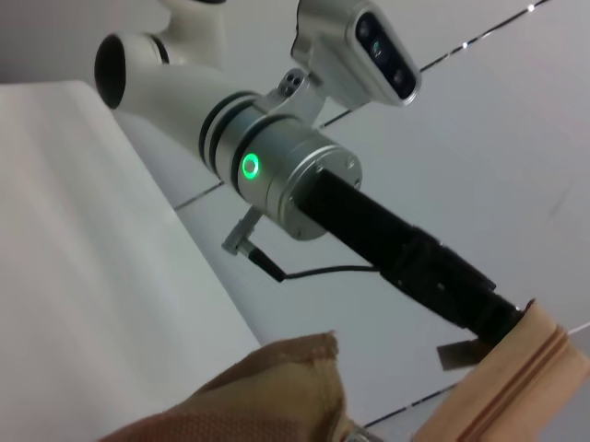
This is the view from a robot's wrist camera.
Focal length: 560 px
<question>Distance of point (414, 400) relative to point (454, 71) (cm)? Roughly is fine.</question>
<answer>Somewhere around 45 cm.</answer>
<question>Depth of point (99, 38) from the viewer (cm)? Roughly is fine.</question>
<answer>Its depth is about 68 cm.</answer>
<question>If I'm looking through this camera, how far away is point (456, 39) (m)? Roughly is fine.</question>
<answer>Depth: 0.66 m.</answer>
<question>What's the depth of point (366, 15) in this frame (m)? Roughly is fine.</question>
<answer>About 0.26 m.</answer>
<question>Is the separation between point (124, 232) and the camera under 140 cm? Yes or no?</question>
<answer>yes</answer>
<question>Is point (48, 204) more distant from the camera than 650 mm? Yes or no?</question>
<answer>no</answer>
